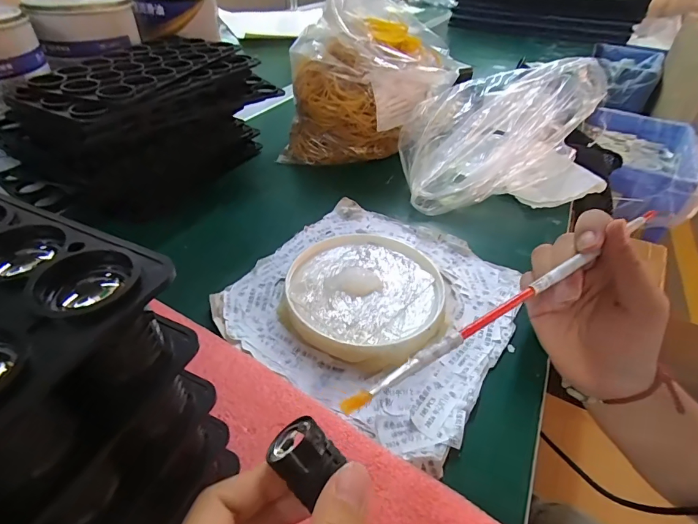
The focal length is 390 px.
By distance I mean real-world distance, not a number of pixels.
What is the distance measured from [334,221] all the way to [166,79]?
7.52 inches

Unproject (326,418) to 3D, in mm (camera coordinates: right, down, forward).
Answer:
(-13, 90, 223)

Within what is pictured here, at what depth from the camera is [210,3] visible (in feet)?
1.703

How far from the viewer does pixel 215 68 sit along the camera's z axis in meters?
0.374

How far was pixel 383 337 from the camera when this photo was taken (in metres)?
0.264

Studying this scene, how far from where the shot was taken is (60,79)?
317 millimetres

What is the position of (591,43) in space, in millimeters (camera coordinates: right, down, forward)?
(677, -612, 1087)

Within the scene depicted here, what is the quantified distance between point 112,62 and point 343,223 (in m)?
0.256

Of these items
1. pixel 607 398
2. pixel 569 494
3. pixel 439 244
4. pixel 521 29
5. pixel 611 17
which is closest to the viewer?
pixel 607 398

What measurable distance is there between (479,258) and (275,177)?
0.257 m

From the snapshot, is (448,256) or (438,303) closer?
(438,303)

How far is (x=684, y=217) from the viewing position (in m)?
1.141

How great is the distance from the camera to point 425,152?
0.430 metres

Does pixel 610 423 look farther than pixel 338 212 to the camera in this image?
No

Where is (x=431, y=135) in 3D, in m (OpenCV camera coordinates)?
(0.093, -0.141, 0.435)

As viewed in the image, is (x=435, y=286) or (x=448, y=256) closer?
(x=435, y=286)

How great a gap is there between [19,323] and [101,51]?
0.445m

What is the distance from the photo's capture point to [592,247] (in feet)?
0.728

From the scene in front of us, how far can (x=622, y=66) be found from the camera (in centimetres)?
207.3

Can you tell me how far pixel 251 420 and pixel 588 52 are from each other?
1339mm

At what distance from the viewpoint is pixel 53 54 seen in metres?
0.413

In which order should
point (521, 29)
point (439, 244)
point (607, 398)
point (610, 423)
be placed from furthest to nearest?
point (521, 29) > point (439, 244) > point (610, 423) > point (607, 398)

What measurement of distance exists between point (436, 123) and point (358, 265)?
0.722 ft
